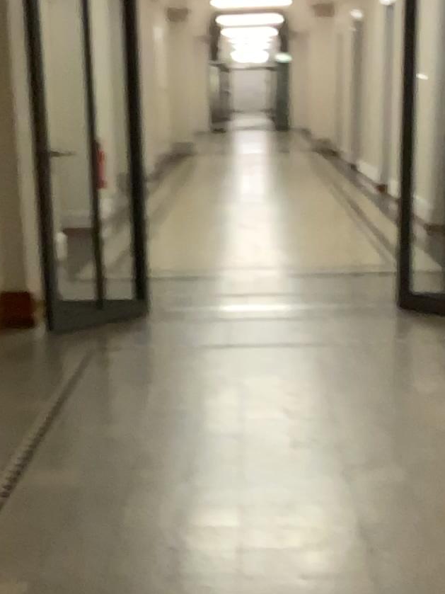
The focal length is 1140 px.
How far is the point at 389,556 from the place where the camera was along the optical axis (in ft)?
11.2

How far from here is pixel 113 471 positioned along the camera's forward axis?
4237 mm

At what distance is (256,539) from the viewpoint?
355 centimetres

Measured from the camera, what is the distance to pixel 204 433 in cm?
464
